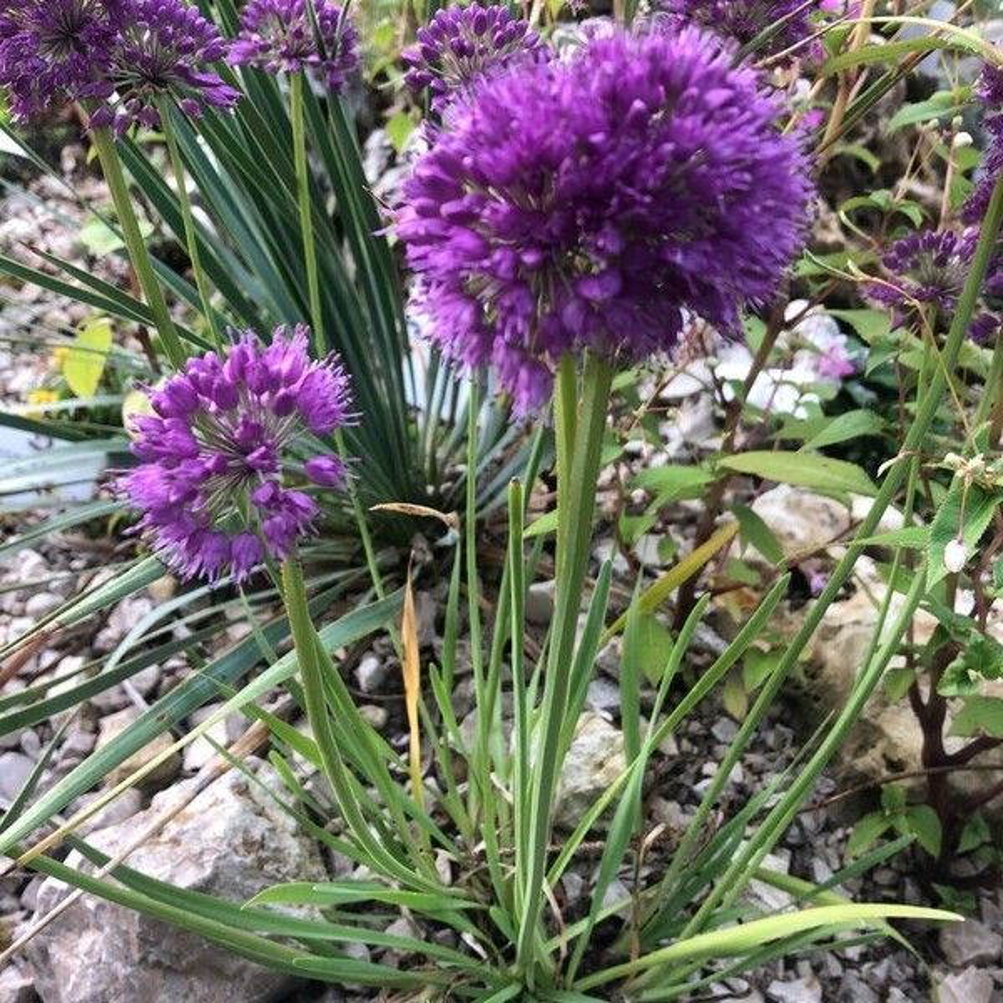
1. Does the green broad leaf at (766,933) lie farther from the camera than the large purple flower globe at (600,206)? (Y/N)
Y
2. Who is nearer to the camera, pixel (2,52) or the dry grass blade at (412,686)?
Pixel (2,52)
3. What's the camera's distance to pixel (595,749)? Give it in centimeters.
44.9 centimeters
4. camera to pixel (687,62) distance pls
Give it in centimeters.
25.7 centimeters
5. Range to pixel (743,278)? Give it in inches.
10.6 inches
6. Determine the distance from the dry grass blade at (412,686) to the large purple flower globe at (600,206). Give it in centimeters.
19.5 centimeters
